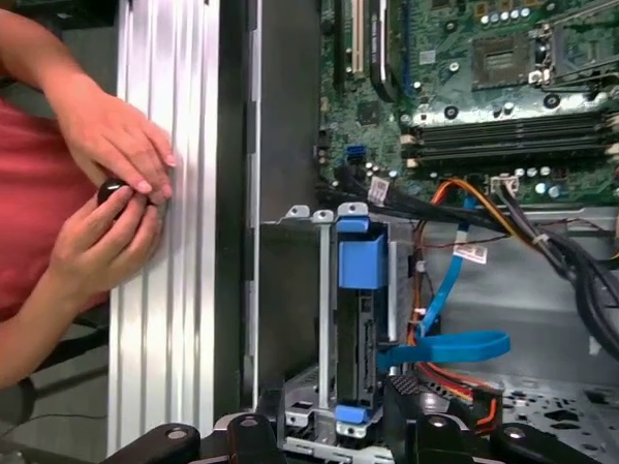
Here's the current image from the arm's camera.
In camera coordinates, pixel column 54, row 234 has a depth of 63.4 centimeters.
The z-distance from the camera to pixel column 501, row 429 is 10.9 centimeters.
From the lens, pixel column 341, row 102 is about 39.4 centimeters away.
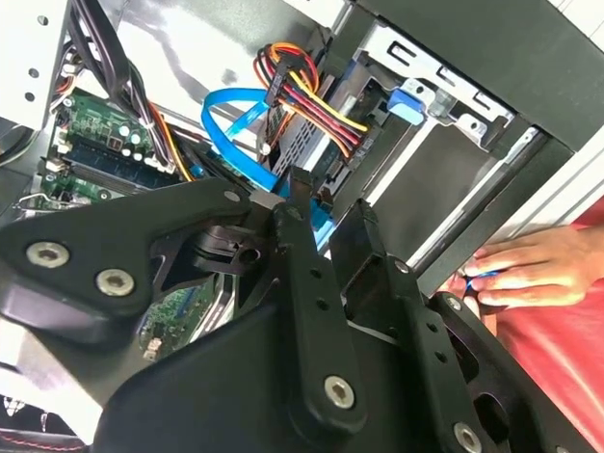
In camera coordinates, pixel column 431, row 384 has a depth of 7.8 centimeters.
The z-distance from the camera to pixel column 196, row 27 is 28.9 centimeters.
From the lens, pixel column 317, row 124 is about 18.1 centimeters away.
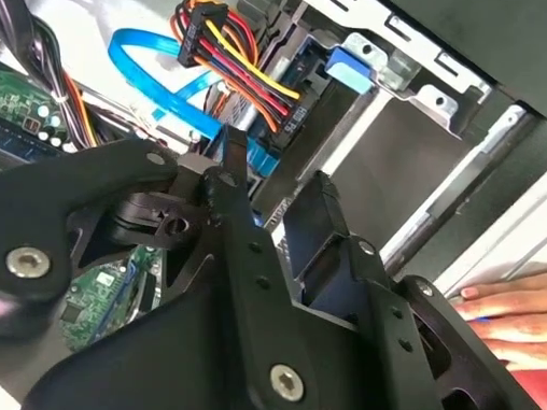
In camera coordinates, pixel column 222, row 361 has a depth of 7.3 centimeters.
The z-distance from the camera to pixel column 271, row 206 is 19.0 centimeters.
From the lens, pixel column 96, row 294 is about 38.1 centimeters away.
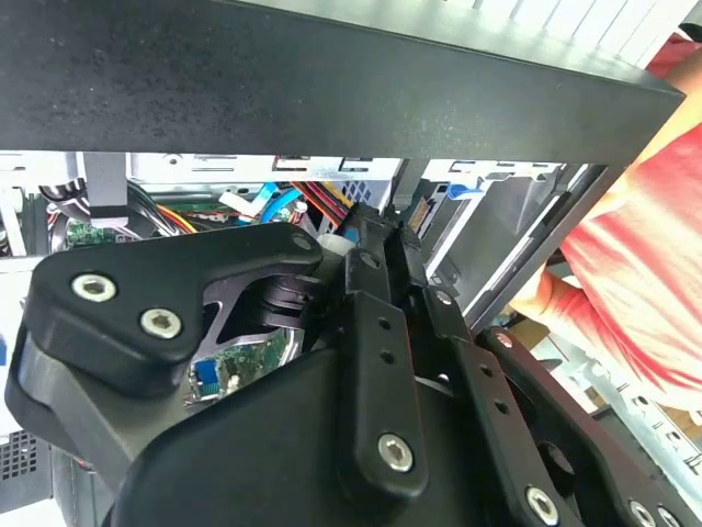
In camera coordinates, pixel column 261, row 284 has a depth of 11.1 centimeters.
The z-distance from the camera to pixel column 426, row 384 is 9.6 centimeters.
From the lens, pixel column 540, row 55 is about 14.6 centimeters away.
